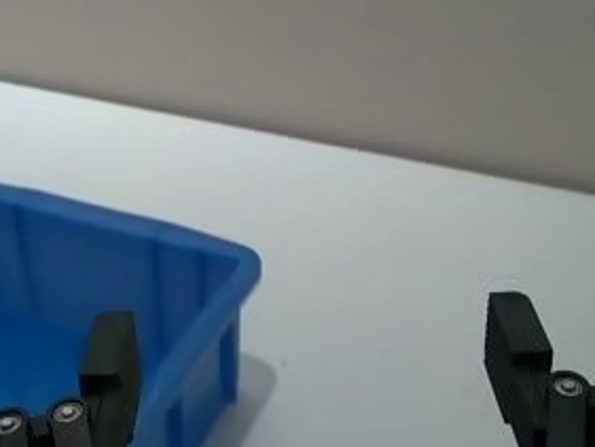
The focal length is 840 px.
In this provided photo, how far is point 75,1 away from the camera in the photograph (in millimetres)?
622

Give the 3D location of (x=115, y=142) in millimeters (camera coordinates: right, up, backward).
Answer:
(-131, 58, -595)

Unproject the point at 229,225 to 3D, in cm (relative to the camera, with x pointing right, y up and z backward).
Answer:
(-4.1, 0.0, -51.2)

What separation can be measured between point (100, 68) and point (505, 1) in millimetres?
316

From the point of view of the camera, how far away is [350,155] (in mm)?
585

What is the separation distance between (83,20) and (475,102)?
303 millimetres

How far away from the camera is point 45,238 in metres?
0.401

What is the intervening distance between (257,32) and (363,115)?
0.096m

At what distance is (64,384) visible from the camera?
1.296ft

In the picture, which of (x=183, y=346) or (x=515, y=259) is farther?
(x=515, y=259)

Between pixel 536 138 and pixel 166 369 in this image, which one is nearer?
pixel 166 369

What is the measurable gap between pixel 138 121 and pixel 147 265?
25.8 cm

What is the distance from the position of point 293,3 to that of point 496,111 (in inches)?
6.14

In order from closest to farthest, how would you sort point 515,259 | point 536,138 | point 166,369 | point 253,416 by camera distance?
1. point 166,369
2. point 253,416
3. point 515,259
4. point 536,138

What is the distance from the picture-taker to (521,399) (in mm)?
152

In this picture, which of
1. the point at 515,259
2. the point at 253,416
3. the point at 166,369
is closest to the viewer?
the point at 166,369

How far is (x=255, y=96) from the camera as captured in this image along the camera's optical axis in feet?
2.009

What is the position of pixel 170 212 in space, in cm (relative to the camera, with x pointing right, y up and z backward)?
(-7.9, 0.7, -52.1)

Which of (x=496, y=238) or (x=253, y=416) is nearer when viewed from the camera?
(x=253, y=416)

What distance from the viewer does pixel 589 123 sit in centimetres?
53.6

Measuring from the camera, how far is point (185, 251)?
374 mm

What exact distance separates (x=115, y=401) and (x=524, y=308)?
78 mm

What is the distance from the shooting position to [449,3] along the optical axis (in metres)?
0.525
